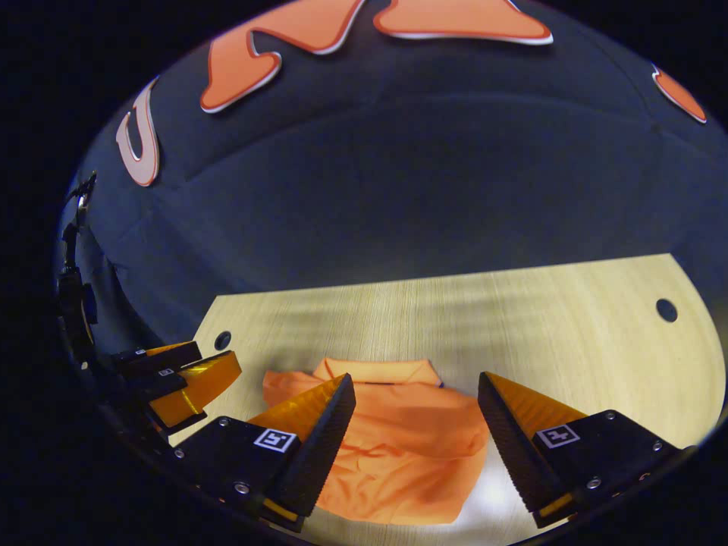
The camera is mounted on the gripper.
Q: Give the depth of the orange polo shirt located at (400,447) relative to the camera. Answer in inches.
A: 7.9 in
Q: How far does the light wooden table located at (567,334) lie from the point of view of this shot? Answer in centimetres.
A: 22.5 cm
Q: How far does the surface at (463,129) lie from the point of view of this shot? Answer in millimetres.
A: 179 mm
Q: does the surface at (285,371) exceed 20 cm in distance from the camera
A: yes
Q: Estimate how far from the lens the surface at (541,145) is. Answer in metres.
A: 0.162 m
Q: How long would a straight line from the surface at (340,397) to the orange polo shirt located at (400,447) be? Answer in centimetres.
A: 17.0 cm
